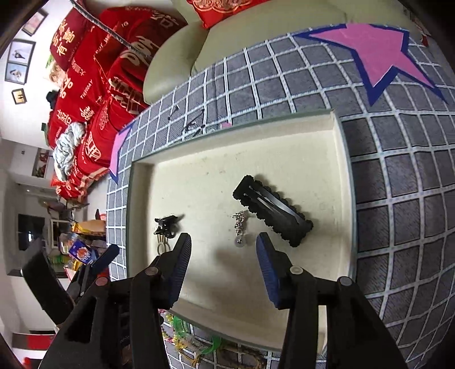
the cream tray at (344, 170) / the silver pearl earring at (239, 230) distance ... 11 centimeters
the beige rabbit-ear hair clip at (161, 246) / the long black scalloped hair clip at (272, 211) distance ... 17 centimeters
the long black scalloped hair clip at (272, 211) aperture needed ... 3 centimeters
